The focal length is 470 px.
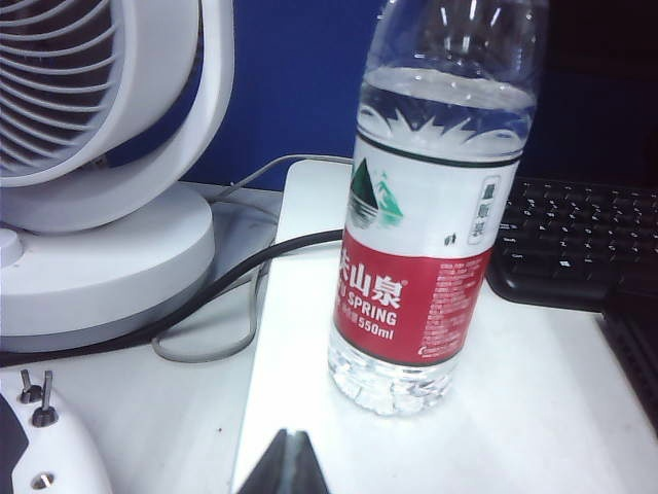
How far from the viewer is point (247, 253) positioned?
1.395 ft

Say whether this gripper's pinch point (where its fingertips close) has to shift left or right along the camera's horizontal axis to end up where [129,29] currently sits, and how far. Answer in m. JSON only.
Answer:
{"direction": "left", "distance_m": 0.094}

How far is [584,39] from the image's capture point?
352mm

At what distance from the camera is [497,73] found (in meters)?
0.15

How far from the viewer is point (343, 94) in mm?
490

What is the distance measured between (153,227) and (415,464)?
252 millimetres

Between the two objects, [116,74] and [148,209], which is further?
[148,209]

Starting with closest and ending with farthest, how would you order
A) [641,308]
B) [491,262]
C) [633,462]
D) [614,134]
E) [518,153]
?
1. [518,153]
2. [633,462]
3. [641,308]
4. [491,262]
5. [614,134]

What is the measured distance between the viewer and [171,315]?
326mm

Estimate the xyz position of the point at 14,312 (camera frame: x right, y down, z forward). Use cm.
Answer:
(-18.7, 3.7, 27.2)

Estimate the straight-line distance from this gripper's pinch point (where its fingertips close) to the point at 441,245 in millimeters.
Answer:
98

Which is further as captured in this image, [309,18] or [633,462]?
[309,18]

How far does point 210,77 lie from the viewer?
298mm

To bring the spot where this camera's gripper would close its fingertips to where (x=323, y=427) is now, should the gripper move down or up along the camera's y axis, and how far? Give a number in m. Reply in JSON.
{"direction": "down", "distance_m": 0.045}

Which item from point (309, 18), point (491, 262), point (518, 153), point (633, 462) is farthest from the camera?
point (309, 18)

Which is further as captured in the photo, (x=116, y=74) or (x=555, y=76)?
(x=555, y=76)

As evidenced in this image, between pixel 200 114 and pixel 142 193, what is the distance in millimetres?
68

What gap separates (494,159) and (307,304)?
168 millimetres

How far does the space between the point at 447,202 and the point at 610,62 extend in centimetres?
29.2

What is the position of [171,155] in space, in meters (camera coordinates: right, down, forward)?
(-0.113, -0.063, 0.318)

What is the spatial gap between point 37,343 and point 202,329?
0.326 ft

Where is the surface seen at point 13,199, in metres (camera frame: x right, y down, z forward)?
(-0.216, -0.033, 0.312)

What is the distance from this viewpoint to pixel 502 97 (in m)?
0.15

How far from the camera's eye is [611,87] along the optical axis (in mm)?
493

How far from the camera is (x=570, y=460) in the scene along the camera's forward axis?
0.705 ft

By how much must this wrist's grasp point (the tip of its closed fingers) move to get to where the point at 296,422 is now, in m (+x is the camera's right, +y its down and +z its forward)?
(-0.010, 0.043, 0.123)

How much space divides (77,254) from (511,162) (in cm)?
27.8
